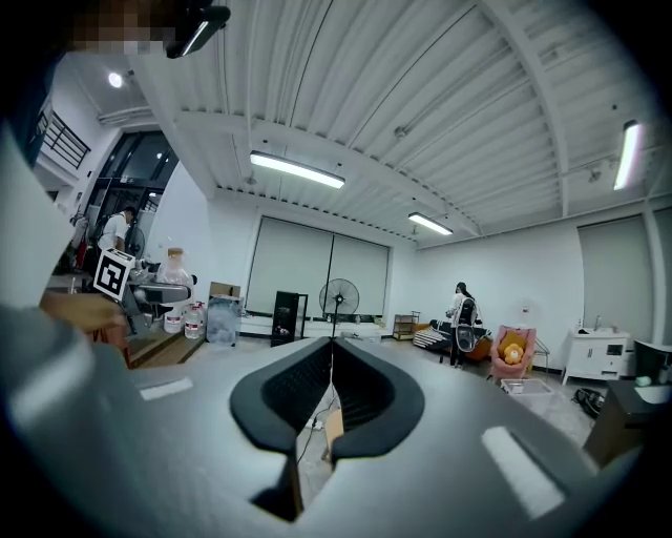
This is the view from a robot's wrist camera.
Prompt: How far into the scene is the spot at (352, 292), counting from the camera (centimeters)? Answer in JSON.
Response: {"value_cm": 306.8}

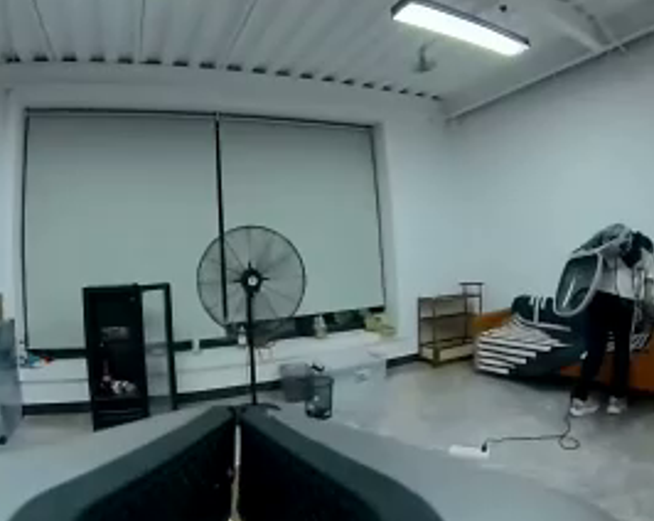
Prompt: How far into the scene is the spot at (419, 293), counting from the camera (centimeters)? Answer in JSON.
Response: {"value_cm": 406.1}

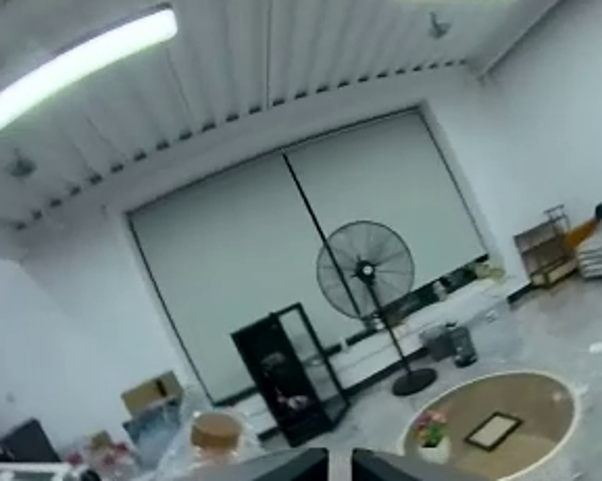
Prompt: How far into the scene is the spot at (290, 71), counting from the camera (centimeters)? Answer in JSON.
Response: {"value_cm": 279.0}

